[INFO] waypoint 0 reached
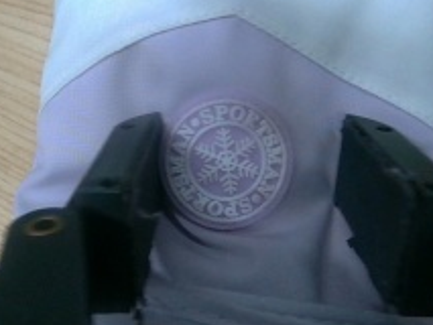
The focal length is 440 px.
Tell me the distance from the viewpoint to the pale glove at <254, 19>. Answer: Approx. 10.2cm
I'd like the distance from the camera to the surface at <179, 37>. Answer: Approx. 8.8cm
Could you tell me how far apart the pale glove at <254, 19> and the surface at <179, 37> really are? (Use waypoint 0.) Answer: Approx. 2.3cm
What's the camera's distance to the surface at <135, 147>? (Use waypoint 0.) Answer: Approx. 8.0cm
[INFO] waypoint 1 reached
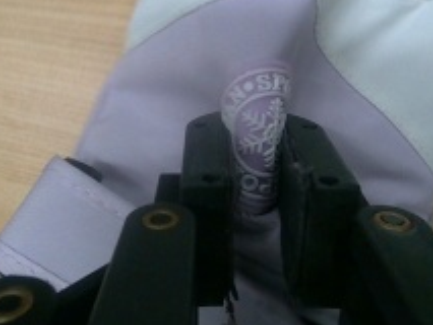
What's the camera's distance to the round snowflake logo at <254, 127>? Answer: Approx. 9.1cm
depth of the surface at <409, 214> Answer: Approx. 7.4cm
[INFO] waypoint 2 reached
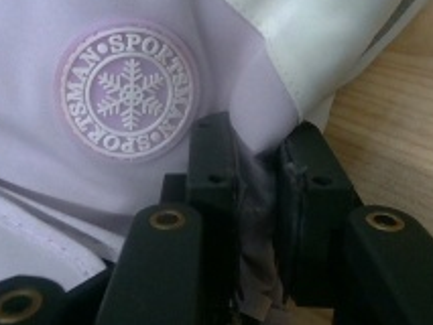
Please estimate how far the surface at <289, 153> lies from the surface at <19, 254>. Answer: Approx. 5.6cm
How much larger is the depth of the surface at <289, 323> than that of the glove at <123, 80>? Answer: Approx. 2.6cm
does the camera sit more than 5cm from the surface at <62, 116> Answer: Yes
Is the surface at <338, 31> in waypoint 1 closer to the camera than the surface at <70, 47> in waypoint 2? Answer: No
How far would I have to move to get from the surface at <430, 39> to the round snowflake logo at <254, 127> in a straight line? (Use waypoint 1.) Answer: Approx. 5.3cm
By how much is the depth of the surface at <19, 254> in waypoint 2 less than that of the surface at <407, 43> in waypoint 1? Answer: 2.5cm
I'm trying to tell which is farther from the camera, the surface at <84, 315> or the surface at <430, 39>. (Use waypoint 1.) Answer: The surface at <430, 39>
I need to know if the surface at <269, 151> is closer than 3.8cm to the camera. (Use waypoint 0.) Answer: No
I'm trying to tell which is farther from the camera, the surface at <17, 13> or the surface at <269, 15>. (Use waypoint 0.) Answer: The surface at <17, 13>
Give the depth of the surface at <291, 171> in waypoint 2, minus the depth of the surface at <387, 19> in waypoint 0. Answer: -2.4cm
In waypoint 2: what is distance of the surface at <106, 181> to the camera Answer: Approx. 9.3cm
